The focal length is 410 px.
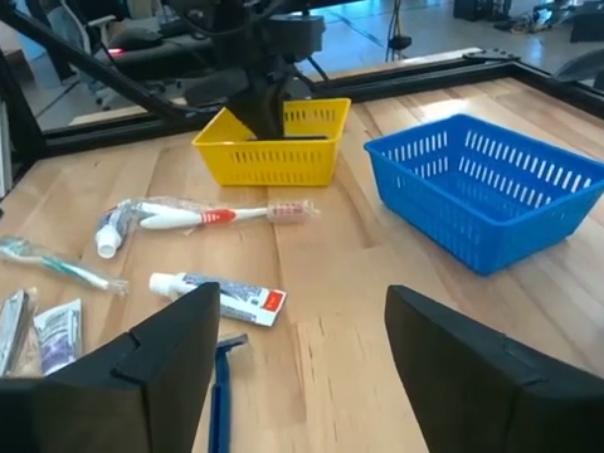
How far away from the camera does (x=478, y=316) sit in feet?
0.90

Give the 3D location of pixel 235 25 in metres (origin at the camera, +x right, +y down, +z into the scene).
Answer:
(-0.061, -0.185, 0.372)

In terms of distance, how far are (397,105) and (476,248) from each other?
355 mm

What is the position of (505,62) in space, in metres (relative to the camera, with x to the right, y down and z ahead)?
(0.302, -0.245, 0.630)

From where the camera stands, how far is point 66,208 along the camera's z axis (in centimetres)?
44.9

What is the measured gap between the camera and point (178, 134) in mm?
596

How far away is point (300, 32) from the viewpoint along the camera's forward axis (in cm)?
37.8

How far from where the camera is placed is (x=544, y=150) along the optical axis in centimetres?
33.4

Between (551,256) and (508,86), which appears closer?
(551,256)

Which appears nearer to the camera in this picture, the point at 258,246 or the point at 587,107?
the point at 258,246

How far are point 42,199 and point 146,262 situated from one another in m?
0.23

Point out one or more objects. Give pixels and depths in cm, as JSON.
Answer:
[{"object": "razor", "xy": [222, 379], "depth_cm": 24.6}]

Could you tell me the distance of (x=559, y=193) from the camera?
0.33 m

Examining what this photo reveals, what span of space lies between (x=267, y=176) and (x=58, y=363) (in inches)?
10.12

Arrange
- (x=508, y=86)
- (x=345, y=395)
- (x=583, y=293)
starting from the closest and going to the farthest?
(x=345, y=395)
(x=583, y=293)
(x=508, y=86)

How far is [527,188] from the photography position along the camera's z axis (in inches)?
13.82

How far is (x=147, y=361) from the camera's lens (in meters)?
0.06

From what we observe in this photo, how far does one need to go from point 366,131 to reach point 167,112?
0.948ft
